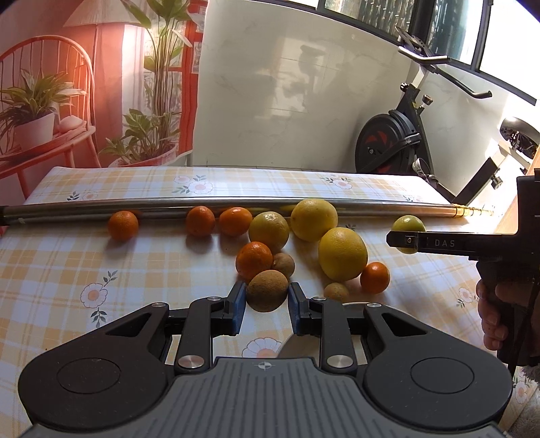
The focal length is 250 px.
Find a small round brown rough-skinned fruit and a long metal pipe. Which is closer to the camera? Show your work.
Small round brown rough-skinned fruit: at (284, 263), depth: about 25.8 cm
Long metal pipe: at (145, 207), depth: about 29.2 cm
Depths: 25.8 < 29.2
Closer: small round brown rough-skinned fruit
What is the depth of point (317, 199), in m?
0.308
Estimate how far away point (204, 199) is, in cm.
31.1
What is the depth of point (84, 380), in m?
0.043
